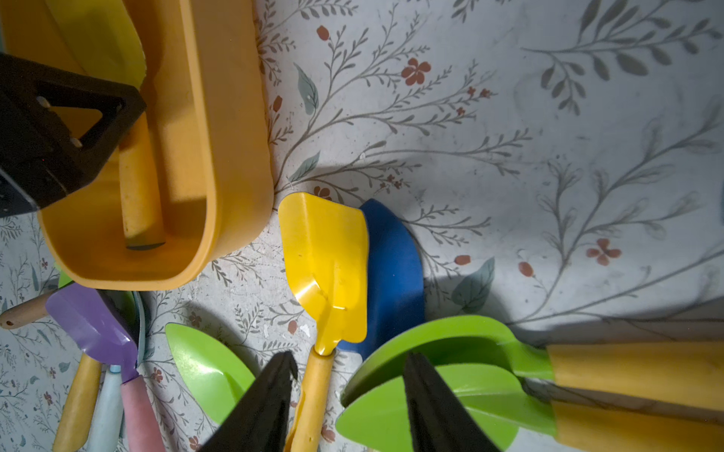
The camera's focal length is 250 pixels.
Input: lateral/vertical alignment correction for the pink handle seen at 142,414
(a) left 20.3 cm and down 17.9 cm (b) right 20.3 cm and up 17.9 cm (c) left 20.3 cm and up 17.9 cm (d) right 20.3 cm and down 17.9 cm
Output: (a) left 20.3 cm and down 17.9 cm
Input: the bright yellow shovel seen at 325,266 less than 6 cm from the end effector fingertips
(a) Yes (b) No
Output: (b) No
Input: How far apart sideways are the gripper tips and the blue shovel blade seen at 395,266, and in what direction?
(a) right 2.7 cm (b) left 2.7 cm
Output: (a) right 2.7 cm
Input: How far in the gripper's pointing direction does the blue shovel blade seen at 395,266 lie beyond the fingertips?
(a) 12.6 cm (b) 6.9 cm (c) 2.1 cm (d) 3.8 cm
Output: (b) 6.9 cm
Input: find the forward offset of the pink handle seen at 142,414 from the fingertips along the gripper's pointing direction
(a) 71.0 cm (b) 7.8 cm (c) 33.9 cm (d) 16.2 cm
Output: (b) 7.8 cm
